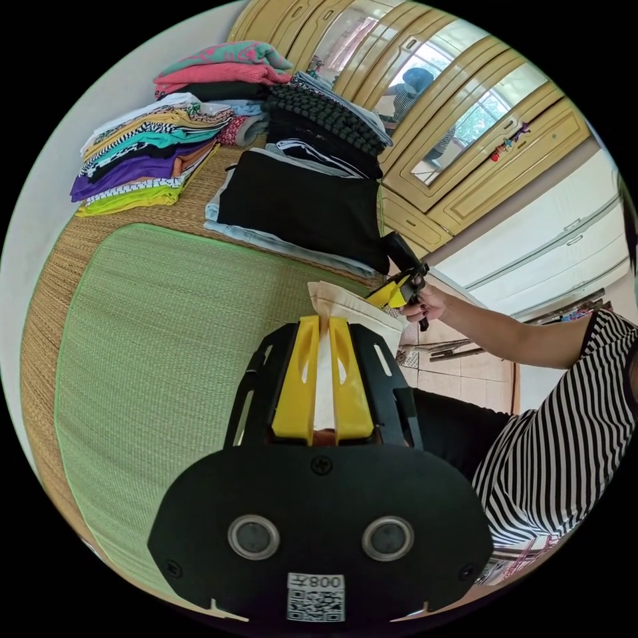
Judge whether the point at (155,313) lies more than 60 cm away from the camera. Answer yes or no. No.
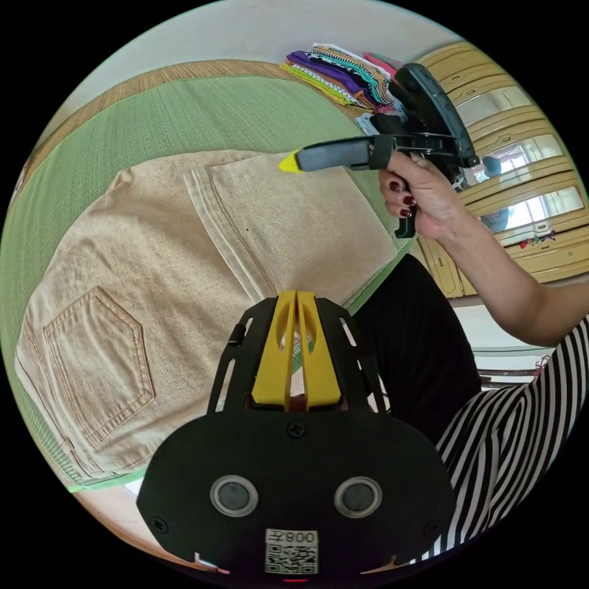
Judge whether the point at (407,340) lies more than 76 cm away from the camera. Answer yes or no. No.
